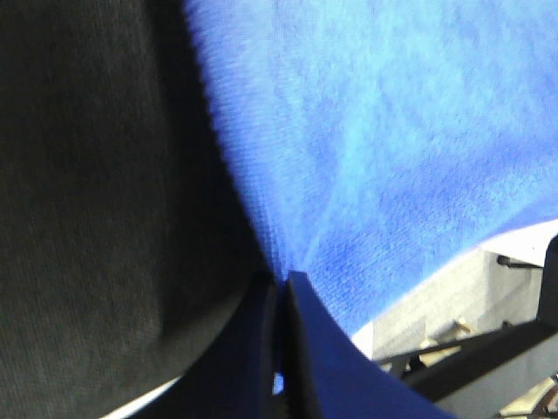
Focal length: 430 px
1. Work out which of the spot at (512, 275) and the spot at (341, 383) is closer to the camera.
I'd say the spot at (341, 383).
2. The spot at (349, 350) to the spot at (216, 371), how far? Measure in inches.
Close to 1.0 in.
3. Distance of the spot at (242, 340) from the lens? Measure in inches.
Maybe 3.2 in.
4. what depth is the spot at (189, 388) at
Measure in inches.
2.6 in, roughly.
